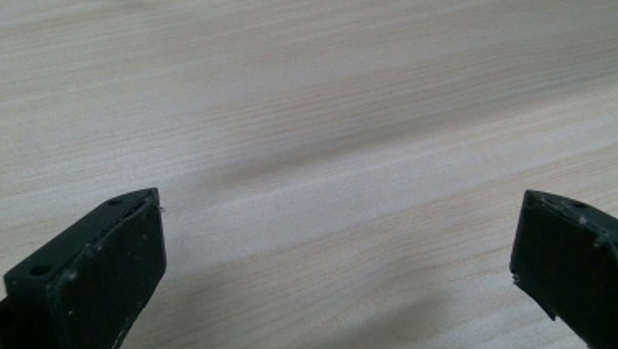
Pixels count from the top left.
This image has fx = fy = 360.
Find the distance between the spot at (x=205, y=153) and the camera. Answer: around 0.13 metres
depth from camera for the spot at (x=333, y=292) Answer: around 0.11 metres
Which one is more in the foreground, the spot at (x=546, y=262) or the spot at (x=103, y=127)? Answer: the spot at (x=546, y=262)
